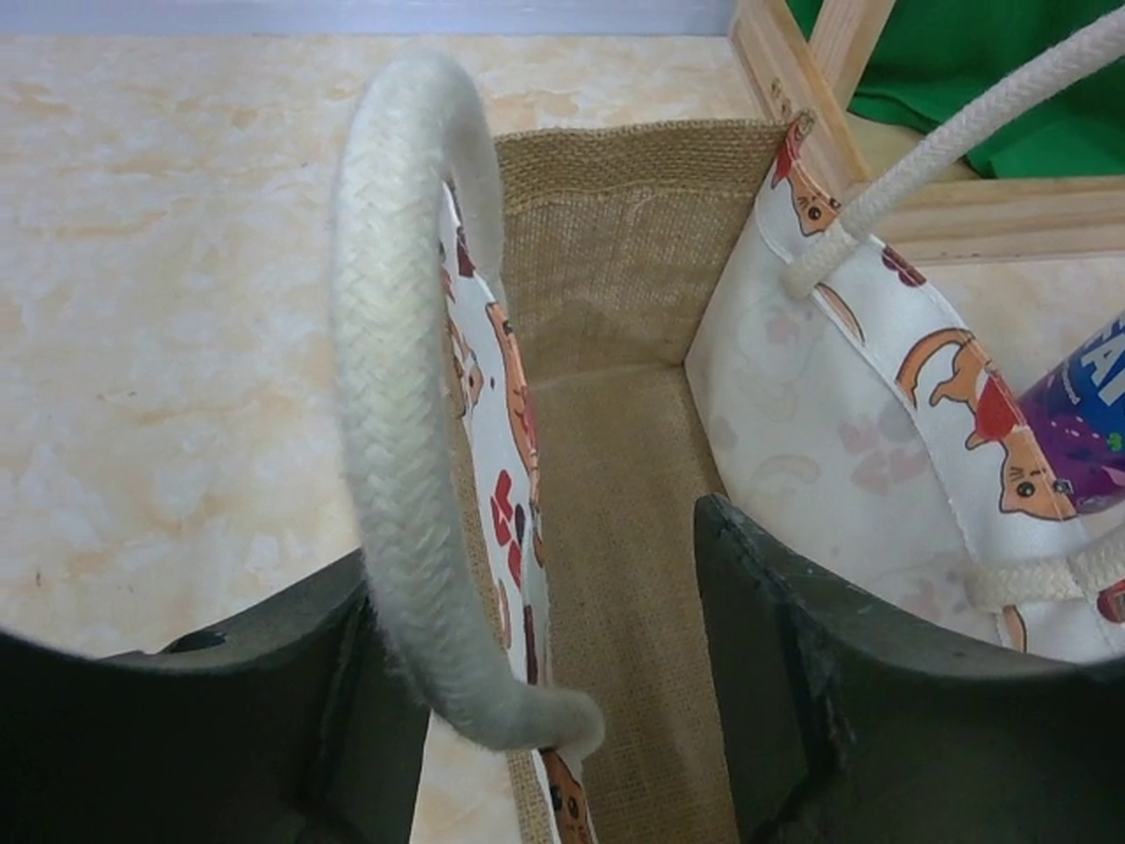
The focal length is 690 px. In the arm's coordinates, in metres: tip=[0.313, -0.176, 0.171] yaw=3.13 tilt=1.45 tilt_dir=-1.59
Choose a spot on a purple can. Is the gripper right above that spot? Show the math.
Purple can: pixel (1076, 405)
Where the gripper would land: (546, 676)
Gap right in the image ~ 0.227 m
Gap up in the image ~ 0.106 m
Image right, in the arm's axes = (cos(yaw), sin(yaw)) = (cos(3.13), sin(3.13)) = (-1.000, 0.012)
Image up, in the arm's axes = (-sin(yaw), cos(yaw)) = (-0.012, -1.000)
Move = gap right * image right + gap up * image up = 0.227 * (-1.000, 0.012) + 0.106 * (-0.012, -1.000) = (-0.228, -0.103) m
New position = tip + move = (0.313, -0.176) + (-0.228, -0.103) = (0.085, -0.279) m
Length of the move = sqrt((-0.228)**2 + (-0.103)**2) = 0.250 m
Lined up (within 0.02 m)? 0.250 >= 0.02, so no
